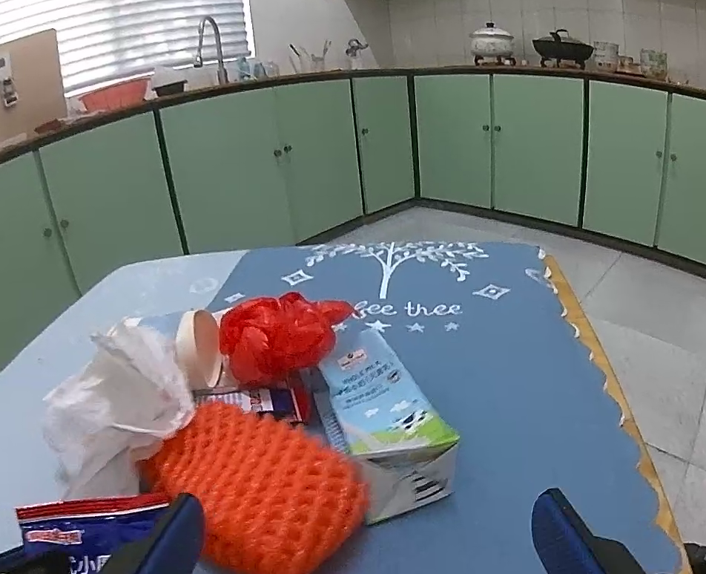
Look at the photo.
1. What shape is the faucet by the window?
It is a tall, thin pipe that curves over at the top like a hook.
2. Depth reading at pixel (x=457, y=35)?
8.1 feet
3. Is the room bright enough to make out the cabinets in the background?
Yes, the room is bright enough that the cabinets can be seen clearly.
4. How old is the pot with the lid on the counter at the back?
The photo doesn't show how old the pot is, so I can't tell.
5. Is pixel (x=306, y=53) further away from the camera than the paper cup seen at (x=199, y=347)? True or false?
true
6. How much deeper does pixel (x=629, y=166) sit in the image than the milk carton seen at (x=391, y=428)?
4.6 feet
